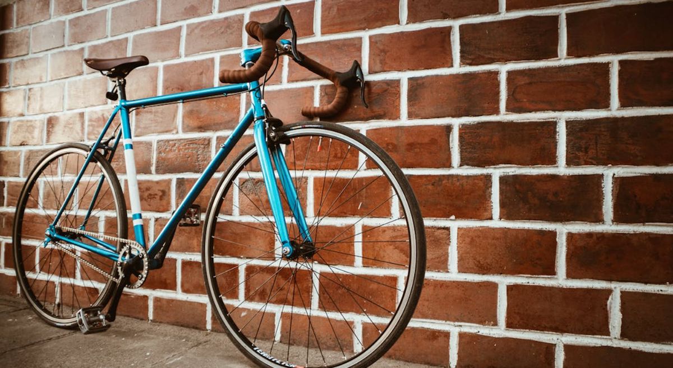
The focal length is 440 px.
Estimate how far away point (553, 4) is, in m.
1.20
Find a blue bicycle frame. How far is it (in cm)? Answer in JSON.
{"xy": [204, 176], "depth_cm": 132.0}
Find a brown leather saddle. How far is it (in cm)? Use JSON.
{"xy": [116, 65], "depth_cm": 140.3}
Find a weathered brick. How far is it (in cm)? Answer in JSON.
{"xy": [551, 198], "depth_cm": 118.9}
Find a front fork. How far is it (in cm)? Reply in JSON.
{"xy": [275, 189], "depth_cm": 114.3}
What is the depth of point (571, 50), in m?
1.18
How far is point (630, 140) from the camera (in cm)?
113.8
